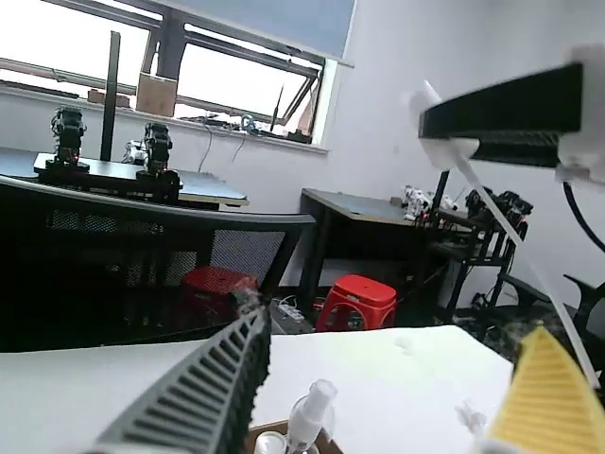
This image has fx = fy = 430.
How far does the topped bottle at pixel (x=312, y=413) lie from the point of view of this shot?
0.31 meters.

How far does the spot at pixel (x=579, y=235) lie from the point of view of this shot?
2.31 meters.

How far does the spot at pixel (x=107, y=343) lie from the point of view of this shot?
0.72 meters.

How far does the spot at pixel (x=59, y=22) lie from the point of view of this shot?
1.73 meters.

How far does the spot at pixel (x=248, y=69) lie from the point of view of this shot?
2.15 meters.

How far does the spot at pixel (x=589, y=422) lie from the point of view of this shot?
0.08 meters.

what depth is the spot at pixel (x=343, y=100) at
2.33 meters.

